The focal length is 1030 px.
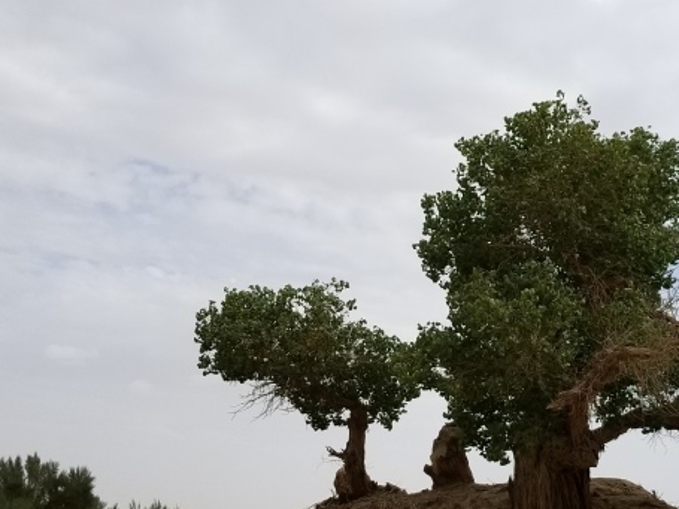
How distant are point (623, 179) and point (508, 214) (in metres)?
1.50

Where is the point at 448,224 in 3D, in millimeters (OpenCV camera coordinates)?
(1422, -378, 13273)

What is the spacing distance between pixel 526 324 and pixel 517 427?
136 centimetres

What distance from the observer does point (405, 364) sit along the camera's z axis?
1145 centimetres

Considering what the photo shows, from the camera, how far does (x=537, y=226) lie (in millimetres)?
12537

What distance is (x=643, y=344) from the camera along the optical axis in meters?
10.5

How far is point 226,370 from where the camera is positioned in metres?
14.7

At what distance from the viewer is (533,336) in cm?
1043

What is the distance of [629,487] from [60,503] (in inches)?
937

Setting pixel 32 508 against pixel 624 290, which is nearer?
pixel 624 290

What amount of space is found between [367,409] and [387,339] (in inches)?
46.4

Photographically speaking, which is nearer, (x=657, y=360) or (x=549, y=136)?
(x=657, y=360)

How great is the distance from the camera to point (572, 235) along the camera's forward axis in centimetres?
1226

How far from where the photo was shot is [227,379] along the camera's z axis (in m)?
14.9

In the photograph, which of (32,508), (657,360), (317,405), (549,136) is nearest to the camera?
(657,360)

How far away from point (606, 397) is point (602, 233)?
6.51 feet

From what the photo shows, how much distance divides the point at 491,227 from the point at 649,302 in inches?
97.6

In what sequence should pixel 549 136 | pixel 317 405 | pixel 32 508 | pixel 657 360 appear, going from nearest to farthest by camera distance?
pixel 657 360
pixel 549 136
pixel 317 405
pixel 32 508

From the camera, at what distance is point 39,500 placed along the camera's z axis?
32.8 metres

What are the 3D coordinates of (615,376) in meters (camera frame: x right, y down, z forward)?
(3.00, 1.33, 10.84)

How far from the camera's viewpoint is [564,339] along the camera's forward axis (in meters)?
10.9

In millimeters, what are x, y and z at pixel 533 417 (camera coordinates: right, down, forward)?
(2150, 1808, 11145)
